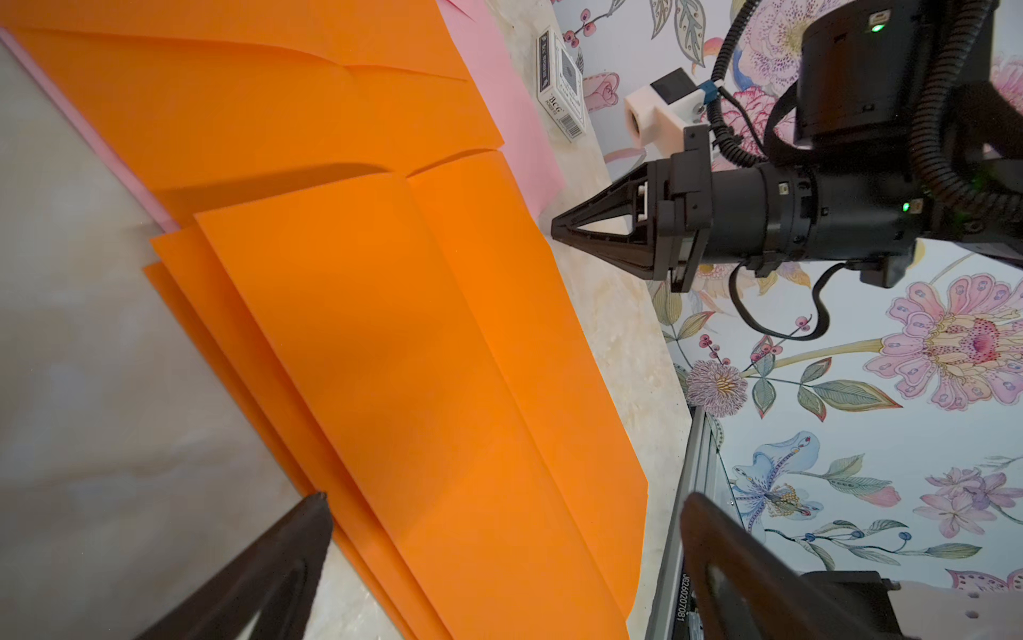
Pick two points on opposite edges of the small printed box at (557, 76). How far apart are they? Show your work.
Real span ~ 10.3 cm
Endpoints: (553, 29), (564, 134)
Apparent span = sqrt((564 - 553)**2 + (134 - 29)**2) = 106 px
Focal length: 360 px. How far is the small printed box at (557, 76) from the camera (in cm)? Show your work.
Distance from the camera = focal length * real span / apparent span = 360 * 10.3 / 106 = 35.0 cm
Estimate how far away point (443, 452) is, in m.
0.158
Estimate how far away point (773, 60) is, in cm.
42.3
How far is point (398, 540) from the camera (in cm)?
13.4
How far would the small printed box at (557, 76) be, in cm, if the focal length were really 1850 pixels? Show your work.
Distance from the camera = focal length * real span / apparent span = 1850 * 10.3 / 106 = 179.8 cm
